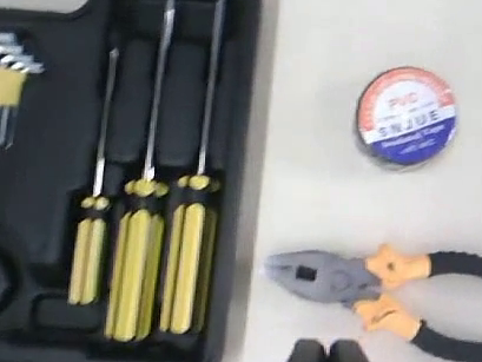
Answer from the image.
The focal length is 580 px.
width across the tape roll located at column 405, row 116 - 5.2 cm
